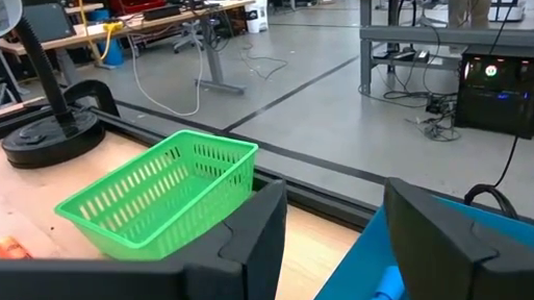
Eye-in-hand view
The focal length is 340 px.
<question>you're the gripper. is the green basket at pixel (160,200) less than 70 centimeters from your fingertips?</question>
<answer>Yes</answer>
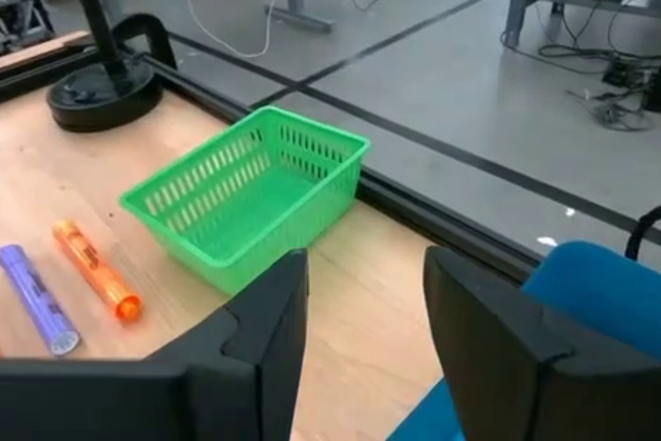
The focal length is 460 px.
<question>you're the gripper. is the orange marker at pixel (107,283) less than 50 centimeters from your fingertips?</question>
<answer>Yes</answer>
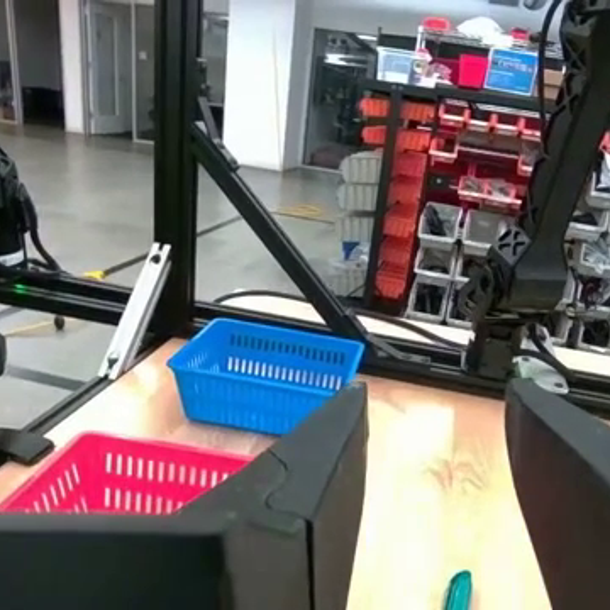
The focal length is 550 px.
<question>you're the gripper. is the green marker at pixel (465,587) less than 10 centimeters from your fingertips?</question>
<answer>No</answer>
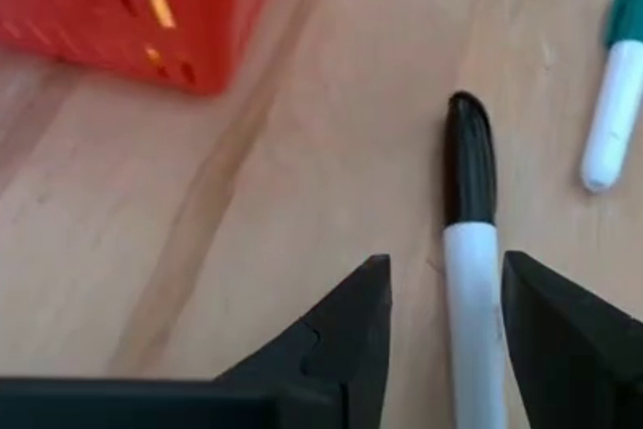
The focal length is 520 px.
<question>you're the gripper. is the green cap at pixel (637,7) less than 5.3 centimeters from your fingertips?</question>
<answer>No</answer>
